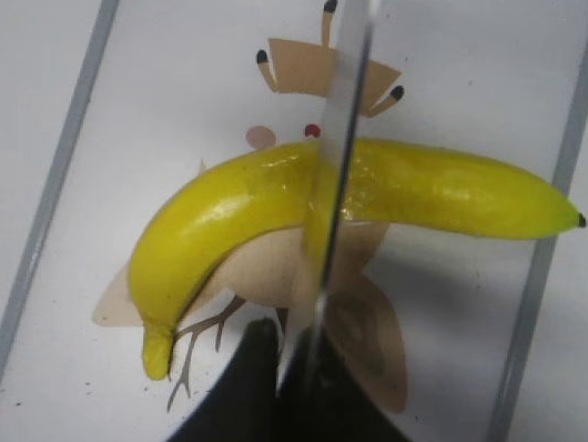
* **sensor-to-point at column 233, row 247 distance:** 21.2cm
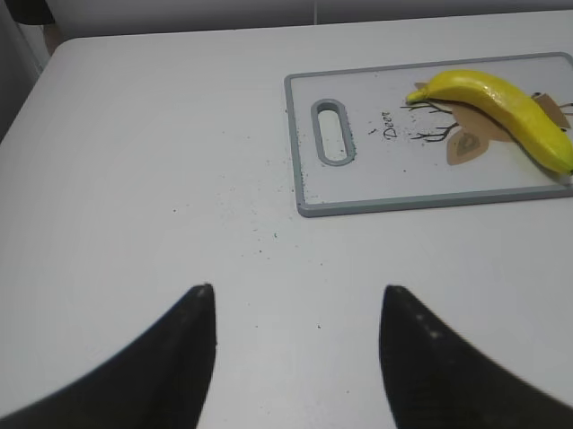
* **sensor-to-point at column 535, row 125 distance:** 43.5cm
